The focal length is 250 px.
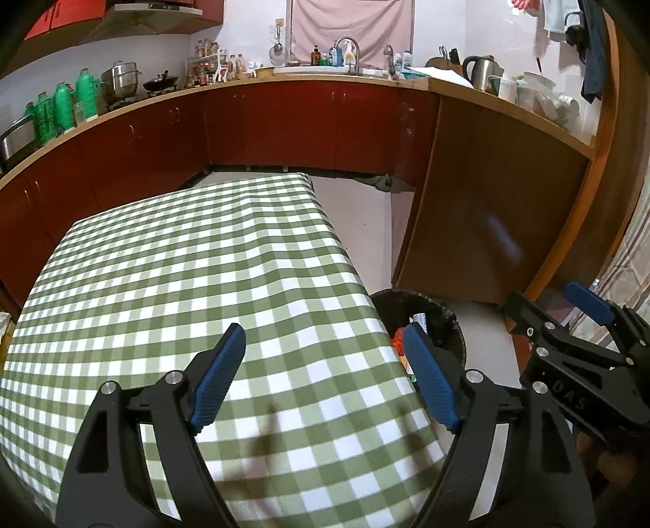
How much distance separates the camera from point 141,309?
19.0 cm

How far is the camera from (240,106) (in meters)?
1.491

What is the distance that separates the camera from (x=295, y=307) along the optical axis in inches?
7.88

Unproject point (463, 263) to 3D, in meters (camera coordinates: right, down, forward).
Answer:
(0.473, 0.000, 0.766)

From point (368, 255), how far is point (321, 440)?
1.056 metres

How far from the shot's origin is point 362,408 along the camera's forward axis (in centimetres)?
14.0

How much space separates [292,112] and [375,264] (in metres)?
1.194

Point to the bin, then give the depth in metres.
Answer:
[449, 325], 0.425 metres

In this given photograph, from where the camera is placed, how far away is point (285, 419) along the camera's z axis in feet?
0.445

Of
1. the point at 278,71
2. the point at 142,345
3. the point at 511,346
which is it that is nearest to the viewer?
the point at 142,345

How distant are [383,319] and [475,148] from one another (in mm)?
493

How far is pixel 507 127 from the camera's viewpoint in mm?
446

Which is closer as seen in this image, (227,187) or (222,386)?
(222,386)

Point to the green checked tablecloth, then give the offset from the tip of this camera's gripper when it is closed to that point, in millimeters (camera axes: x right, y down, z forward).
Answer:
(171, 276), offset (-159, -21, 94)

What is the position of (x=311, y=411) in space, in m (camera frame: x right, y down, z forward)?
(-0.009, 0.095, 0.140)

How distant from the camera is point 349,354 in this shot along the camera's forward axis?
0.566 ft

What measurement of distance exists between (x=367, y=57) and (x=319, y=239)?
7.055ft

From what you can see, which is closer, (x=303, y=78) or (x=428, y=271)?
(x=428, y=271)

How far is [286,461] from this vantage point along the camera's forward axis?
0.112 metres
